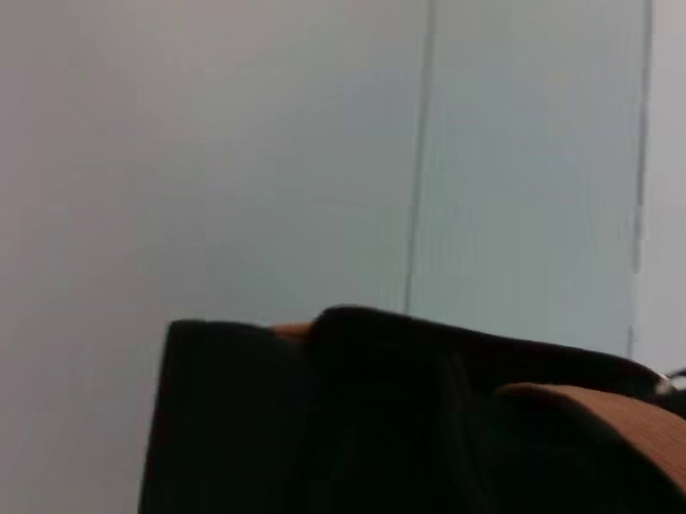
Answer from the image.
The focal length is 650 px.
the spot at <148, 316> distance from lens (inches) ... 19
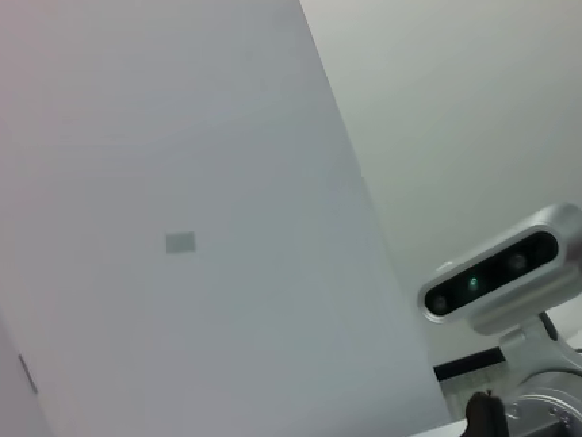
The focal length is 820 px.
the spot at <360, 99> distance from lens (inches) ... 87
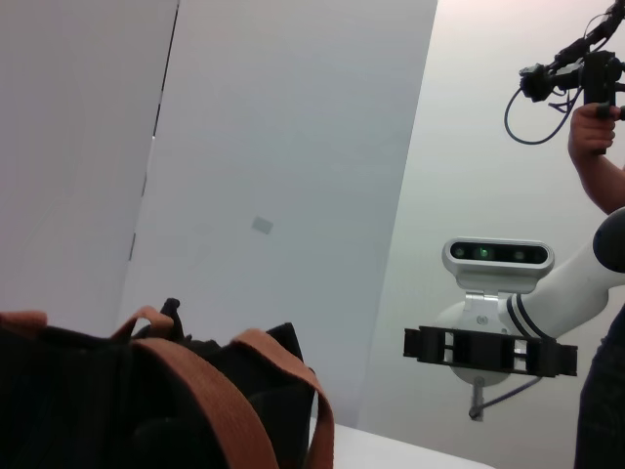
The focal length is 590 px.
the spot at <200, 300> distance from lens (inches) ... 37
